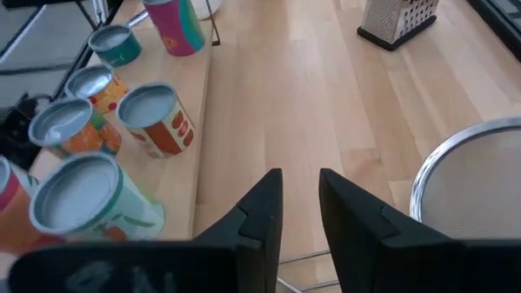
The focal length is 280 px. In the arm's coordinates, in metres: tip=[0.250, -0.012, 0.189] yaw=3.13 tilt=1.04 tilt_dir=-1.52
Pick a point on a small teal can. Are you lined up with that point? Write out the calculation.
Small teal can: at (115, 45)
Where the gripper would land if lowered straight down: (309, 287)
Offset right in the picture ≈ -0.266 m
Offset up in the picture ≈ 0.306 m
Picture right, in the arm's axes = (cos(yaw), sin(yaw)) = (cos(3.13), sin(3.13)) = (-1.000, 0.012)
Picture up, in the arm's axes = (-sin(yaw), cos(yaw)) = (-0.012, -1.000)
Move = offset right · picture right + offset up · picture up = -0.266 · (-1.000, 0.012) + 0.306 · (-0.012, -1.000) = (0.262, -0.309) m
New position = tip + move = (0.250, -0.012) + (0.262, -0.309) = (0.512, -0.321) m
Length of the move = √(0.262² + (-0.309)²) = 0.405 m
Lined up (within 0.02 m)? 0.405 ≥ 0.02, so no
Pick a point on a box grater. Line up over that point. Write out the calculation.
Box grater: at (403, 0)
Where the gripper would land if lowered straight down: (309, 287)
Offset right in the picture ≈ 0.155 m
Offset up in the picture ≈ 0.344 m
Picture right, in the arm's axes = (cos(yaw), sin(yaw)) = (cos(3.13), sin(3.13)) = (-1.000, 0.012)
Picture up, in the arm's axes = (-sin(yaw), cos(yaw)) = (-0.012, -1.000)
Move = offset right · picture right + offset up · picture up = 0.155 · (-1.000, 0.012) + 0.344 · (-0.012, -1.000) = (-0.159, -0.342) m
New position = tip + move = (0.250, -0.012) + (-0.159, -0.342) = (0.091, -0.354) m
Length of the move = √((-0.159)² + (-0.342)²) = 0.377 m
Already lined up (within 0.02 m)? 0.377 ≥ 0.02, so no
